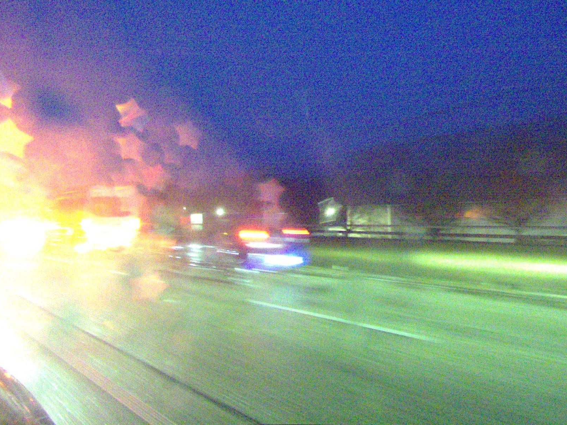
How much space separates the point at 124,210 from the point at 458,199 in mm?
28114

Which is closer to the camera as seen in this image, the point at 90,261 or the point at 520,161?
the point at 90,261

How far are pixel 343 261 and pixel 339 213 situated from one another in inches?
1373

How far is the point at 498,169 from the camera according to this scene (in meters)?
28.8

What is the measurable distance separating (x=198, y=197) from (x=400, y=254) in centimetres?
7553

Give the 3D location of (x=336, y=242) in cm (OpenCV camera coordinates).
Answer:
(138, 76, 915)

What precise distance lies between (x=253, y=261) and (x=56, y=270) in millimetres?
7318

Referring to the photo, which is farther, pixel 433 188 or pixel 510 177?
pixel 433 188

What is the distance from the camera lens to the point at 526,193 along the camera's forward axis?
2763 cm

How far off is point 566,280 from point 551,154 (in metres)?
27.3

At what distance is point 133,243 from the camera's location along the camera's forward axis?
1367 cm

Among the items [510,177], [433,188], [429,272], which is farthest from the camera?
[433,188]

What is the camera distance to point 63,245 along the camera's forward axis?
49.2 ft

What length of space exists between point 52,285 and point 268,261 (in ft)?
17.5

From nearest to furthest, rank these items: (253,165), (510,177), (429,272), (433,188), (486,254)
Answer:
(486,254)
(429,272)
(510,177)
(433,188)
(253,165)

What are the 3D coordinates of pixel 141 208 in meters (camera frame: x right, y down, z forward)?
(-5.60, -0.15, 14.12)

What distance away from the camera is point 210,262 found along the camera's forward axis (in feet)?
26.8

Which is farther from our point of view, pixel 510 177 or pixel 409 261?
pixel 510 177

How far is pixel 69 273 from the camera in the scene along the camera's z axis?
1001 centimetres

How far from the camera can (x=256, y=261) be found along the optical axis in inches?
282

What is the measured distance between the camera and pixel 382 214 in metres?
58.8

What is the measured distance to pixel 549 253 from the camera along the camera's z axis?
6116 mm

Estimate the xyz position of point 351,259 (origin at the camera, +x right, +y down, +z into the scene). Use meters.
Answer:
(1.69, 1.13, 8.74)
